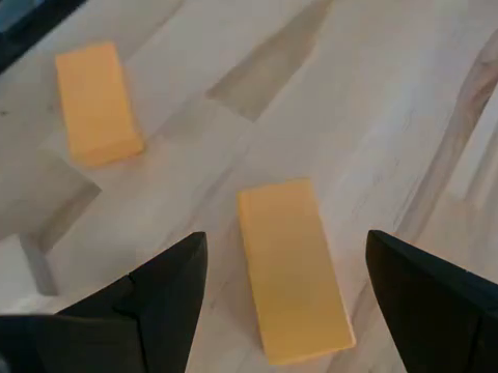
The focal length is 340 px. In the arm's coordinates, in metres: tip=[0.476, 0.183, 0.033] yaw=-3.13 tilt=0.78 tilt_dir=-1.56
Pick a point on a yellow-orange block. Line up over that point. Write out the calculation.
Yellow-orange block: pixel (291, 279)
Going straight down, the gripper lands at: (288, 250)
Gap right in the image ≈ 0.001 m
Gap up in the image ≈ -0.010 m
Image right, in the arm's axes = (cos(yaw), sin(yaw)) = (cos(-3.13), sin(-3.13)) = (-1.000, -0.012)
Image up, in the arm's axes = (-sin(yaw), cos(yaw)) = (0.012, -1.000)
Move = gap right · image right + gap up · image up = 0.001 · (-1.000, -0.012) + (-0.010) · (0.012, -1.000) = (-0.001, 0.010) m
Target = tip + move = (0.476, 0.183) + (-0.001, 0.010) = (0.475, 0.193) m
Length of the move = √((-0.001)² + 0.010²) = 0.010 m
Lined up already (within 0.02 m)? 0.010 < 0.02, so yes
